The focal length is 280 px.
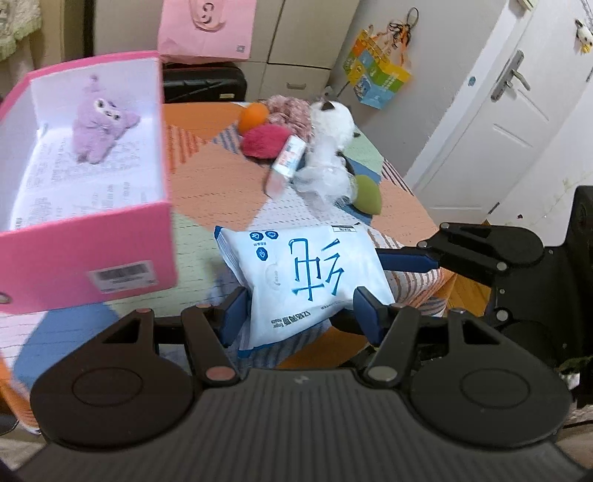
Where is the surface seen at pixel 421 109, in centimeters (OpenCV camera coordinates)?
(39.9, -39.2, 78.5)

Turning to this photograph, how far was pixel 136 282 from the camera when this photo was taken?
0.181 metres

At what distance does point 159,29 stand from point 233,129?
2.005 feet

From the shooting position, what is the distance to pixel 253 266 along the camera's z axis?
15.4 cm

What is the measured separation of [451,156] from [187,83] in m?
0.942

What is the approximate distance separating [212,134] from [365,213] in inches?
9.22

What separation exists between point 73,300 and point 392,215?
375mm

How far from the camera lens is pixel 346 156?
418 mm

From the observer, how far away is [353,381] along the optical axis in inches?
2.21

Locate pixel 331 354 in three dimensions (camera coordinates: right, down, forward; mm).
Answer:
(28, 109, 221)

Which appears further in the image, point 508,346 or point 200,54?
point 200,54

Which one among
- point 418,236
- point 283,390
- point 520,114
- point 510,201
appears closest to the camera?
point 283,390

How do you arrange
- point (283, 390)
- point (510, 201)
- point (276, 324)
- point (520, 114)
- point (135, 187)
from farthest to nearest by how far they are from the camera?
point (510, 201) → point (520, 114) → point (135, 187) → point (276, 324) → point (283, 390)

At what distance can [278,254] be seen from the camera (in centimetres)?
16.5

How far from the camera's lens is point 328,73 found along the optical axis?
116.3 cm

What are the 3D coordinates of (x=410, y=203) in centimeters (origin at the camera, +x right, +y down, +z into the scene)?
(16.9, -3.8, 39.6)

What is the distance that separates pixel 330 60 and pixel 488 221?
1351 mm

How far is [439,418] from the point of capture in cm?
4.2

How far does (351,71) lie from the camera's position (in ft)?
2.995

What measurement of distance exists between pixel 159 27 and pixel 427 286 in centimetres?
94.7

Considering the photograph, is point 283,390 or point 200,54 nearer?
point 283,390

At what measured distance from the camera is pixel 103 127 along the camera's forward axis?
0.258 metres

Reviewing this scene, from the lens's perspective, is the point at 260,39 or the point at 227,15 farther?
the point at 260,39
